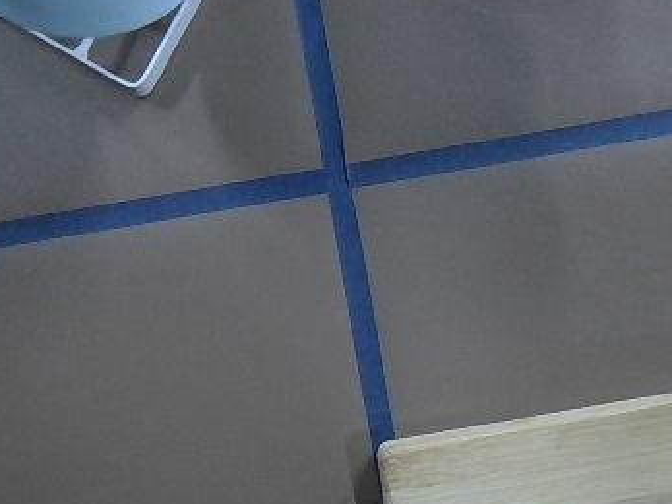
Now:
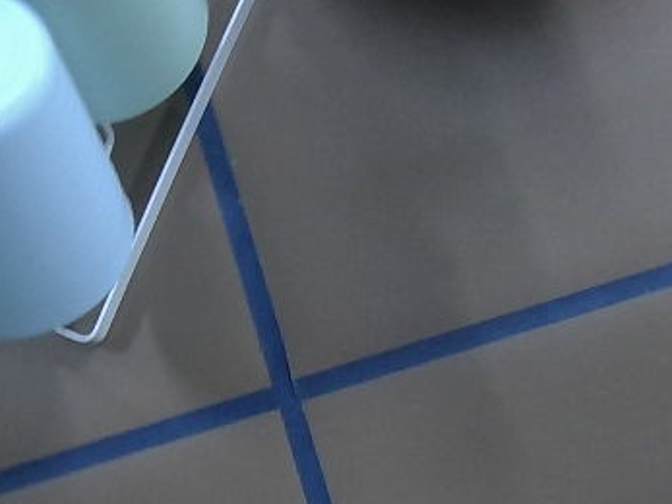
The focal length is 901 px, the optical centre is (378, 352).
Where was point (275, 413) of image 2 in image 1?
[324, 197]
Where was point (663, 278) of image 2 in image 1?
out of view
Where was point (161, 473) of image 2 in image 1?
[197, 243]
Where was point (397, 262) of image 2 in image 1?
[473, 52]
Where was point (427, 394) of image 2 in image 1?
[485, 197]
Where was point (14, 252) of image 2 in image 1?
out of view
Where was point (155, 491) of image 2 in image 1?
[189, 261]
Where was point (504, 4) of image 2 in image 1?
out of view
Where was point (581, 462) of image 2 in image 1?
[635, 289]
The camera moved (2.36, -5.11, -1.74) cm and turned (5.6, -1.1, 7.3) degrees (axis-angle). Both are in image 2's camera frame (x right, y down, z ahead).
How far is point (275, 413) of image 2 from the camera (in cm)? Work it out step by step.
In image 1: (324, 197)
Lens distortion: small
Corrected for the turn = (324, 197) rotated by (-5.6, 1.1, -7.3) degrees = (328, 293)
Shift in y = 293 - 413 = -120 px
Pixels from centre = 293 - 352 = -59 px
Depth = (focal length · move down - pixels from centre · move ahead) / shift = (901 · (-5.11) - (-59) · (-1.74)) / (-120) = (-4604.11 - 102.66) / (-120) = -4706.77 / (-120) = 39.2 cm
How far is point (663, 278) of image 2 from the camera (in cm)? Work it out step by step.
In image 1: out of view, so can't triangulate
Depth by eye ≈ 39.6 cm
